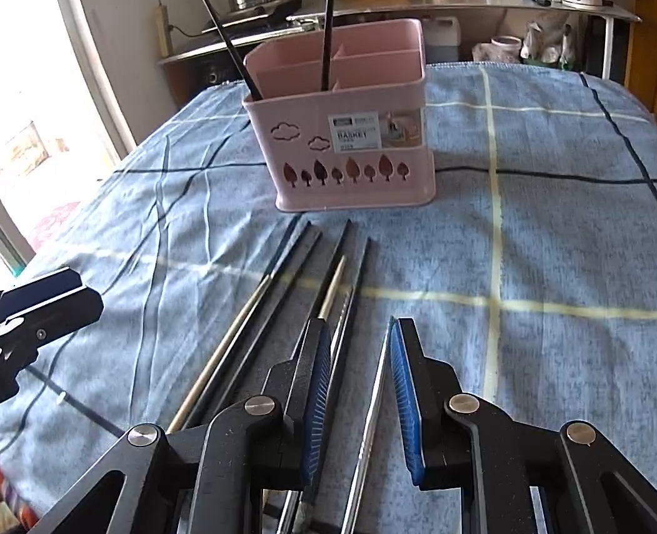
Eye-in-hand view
Between the spot at (630, 251) and the glossy metal chopstick at (361, 472), the distance is 24 cm.
Of the glossy metal chopstick at (361, 472) and the spot at (227, 306), the shallower in depth is the glossy metal chopstick at (361, 472).
The distance of the spot at (416, 151) from the spot at (227, 306) is about 19 cm.
Between the spot at (177, 231) and the spot at (630, 251), the lens is nearest to the spot at (630, 251).
